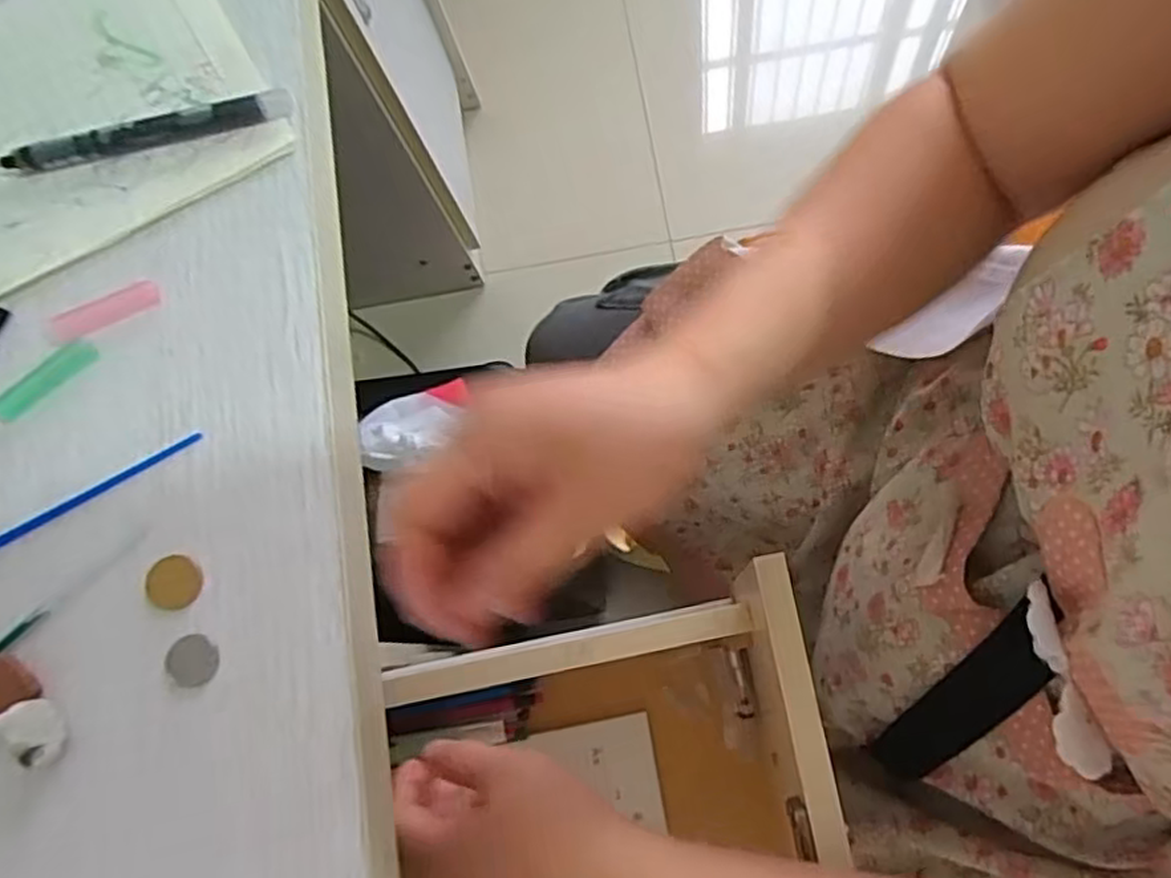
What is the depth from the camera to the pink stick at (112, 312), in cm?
30.5
